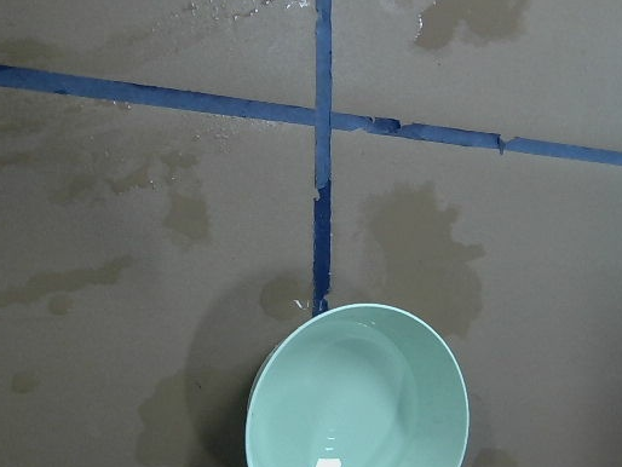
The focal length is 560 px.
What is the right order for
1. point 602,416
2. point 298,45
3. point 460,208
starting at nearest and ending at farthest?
point 298,45
point 460,208
point 602,416

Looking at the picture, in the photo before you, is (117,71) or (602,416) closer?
(117,71)

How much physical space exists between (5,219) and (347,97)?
7.41 inches

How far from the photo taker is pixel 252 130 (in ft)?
1.011

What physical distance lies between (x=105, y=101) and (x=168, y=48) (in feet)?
0.140

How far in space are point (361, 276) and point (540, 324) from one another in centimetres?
13.4

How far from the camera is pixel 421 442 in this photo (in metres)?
0.304

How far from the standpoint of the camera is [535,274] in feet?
1.198

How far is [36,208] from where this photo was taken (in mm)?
269

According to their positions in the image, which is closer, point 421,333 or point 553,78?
point 421,333

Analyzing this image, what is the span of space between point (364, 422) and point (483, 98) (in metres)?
0.216

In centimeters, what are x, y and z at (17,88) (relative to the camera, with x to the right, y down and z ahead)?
(-13.6, -6.7, 27.1)

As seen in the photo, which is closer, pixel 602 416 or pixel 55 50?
pixel 55 50

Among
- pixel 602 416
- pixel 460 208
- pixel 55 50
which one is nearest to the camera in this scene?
pixel 55 50

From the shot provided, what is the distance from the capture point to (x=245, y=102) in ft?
1.009

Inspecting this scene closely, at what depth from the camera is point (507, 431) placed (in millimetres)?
348

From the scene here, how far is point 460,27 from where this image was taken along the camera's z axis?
0.361 metres

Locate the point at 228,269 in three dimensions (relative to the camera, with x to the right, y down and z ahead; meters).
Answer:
(-0.043, 0.019, 0.297)

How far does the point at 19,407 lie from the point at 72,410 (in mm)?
22

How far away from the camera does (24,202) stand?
26.7cm

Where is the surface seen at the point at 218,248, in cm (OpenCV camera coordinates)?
(-4.8, 0.8, 29.6)

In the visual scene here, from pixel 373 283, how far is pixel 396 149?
3.22 inches

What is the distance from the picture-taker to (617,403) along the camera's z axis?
0.381 m
